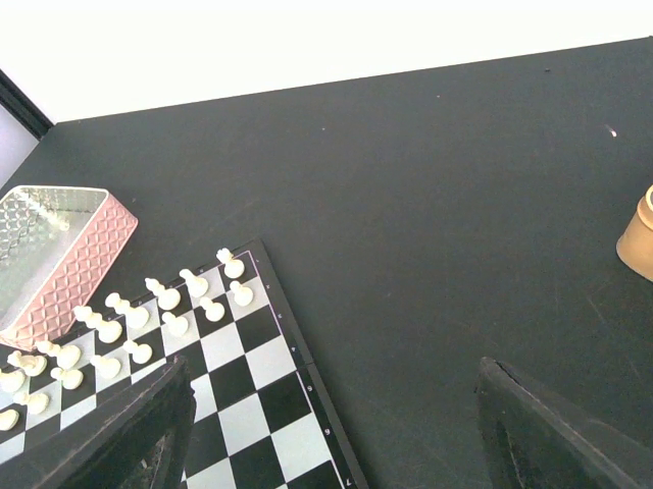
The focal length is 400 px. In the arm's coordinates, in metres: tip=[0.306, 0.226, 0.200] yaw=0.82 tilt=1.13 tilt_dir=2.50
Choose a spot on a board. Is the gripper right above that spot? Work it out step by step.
Board: pixel (268, 430)
Spot straight below the gripper: (409, 487)
Error right in the image ≈ -0.088 m
Error up in the image ≈ 0.034 m
Image right, in the arm's axes = (cos(yaw), sin(yaw)) = (cos(0.82), sin(0.82)) = (0.682, 0.731)
Image up, in the arm's axes = (-sin(yaw), cos(yaw)) = (-0.731, 0.682)
Move = error right · image right + error up · image up = -0.088 · (0.682, 0.731) + 0.034 · (-0.731, 0.682) = (-0.085, -0.041) m
Target = tip + move = (0.306, 0.226) + (-0.085, -0.041) = (0.221, 0.185) m
Length of the move = √((-0.085)² + (-0.041)²) = 0.094 m
Lined up (within 0.02 m)? 0.094 ≥ 0.02, so no
